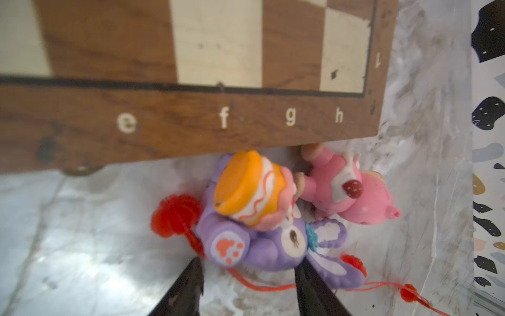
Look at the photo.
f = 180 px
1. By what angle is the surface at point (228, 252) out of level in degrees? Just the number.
11
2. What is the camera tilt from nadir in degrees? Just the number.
28
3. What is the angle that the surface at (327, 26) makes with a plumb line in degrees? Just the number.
88
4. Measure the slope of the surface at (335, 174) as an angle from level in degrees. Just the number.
69
